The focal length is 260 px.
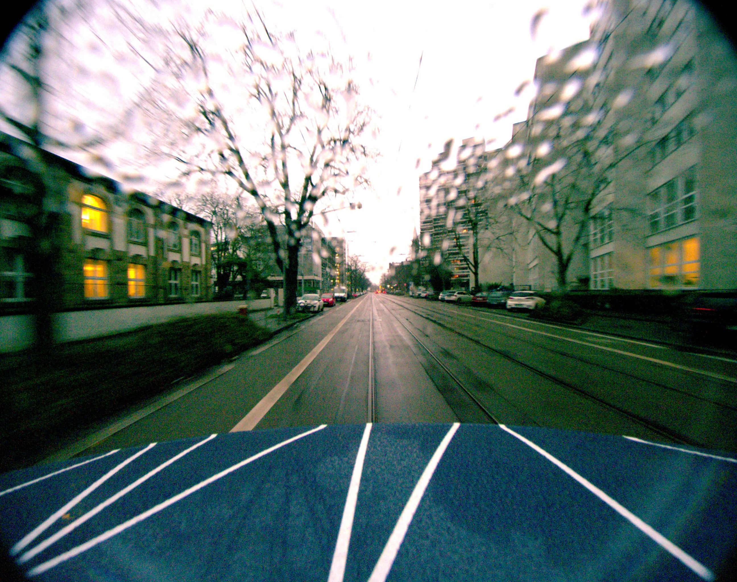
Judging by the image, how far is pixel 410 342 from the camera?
8.50m

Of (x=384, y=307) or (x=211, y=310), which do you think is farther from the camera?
(x=384, y=307)

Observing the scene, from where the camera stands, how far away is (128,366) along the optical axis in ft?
15.6

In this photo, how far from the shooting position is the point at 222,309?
50.1 feet

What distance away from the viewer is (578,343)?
817 cm

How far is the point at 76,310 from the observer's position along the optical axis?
42.6 feet

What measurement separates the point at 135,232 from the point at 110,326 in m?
11.3

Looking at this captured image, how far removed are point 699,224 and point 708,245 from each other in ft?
3.79

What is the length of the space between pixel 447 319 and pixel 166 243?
2041 cm

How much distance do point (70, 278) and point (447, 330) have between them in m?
18.2

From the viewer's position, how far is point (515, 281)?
42769 mm

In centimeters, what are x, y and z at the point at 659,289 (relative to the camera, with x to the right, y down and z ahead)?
(1905, -32, 1704)

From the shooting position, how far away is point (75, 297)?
42.6ft

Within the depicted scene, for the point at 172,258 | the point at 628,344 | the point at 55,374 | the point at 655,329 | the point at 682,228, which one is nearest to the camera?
the point at 55,374

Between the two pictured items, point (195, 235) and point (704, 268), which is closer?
point (704, 268)

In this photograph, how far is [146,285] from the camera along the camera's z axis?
56.7 ft

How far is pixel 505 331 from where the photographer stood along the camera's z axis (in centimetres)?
1038

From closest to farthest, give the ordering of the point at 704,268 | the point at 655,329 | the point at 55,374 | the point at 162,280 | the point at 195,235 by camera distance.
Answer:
the point at 55,374 < the point at 655,329 < the point at 704,268 < the point at 162,280 < the point at 195,235

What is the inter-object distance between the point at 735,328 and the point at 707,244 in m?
10.9

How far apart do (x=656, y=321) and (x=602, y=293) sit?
7.07 m

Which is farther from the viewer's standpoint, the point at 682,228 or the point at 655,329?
the point at 682,228

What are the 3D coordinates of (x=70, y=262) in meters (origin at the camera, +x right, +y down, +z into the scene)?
(-14.73, -1.56, 12.71)

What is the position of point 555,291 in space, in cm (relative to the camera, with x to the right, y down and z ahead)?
(1919, -28, 2678)
